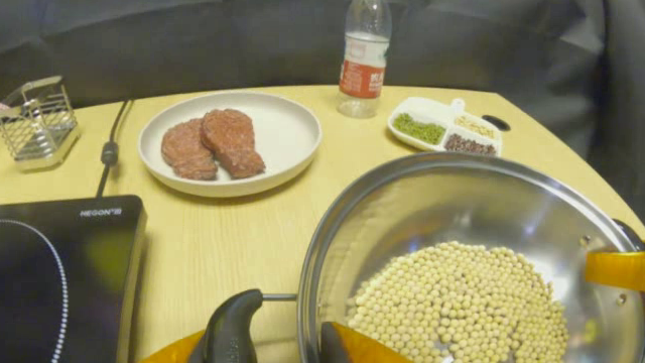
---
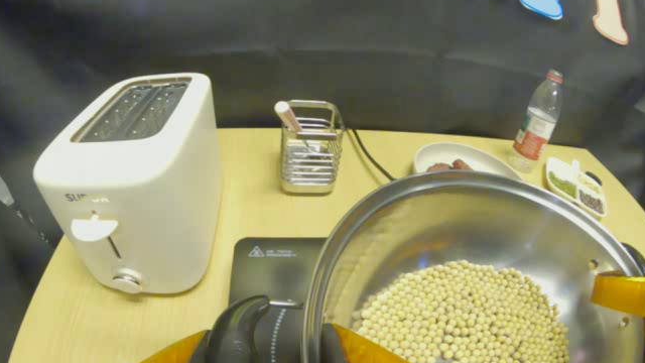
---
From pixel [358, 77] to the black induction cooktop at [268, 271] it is 17.2 inches.
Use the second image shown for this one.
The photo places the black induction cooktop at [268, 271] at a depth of 10.8 inches.
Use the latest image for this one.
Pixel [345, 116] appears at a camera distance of 24.1 inches.
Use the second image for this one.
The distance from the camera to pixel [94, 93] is 18.0 inches.
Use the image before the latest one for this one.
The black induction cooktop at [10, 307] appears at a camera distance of 4.4 inches.
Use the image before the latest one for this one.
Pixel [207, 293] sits 8.5 inches from the camera.
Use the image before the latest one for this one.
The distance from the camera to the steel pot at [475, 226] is 10.1 inches.
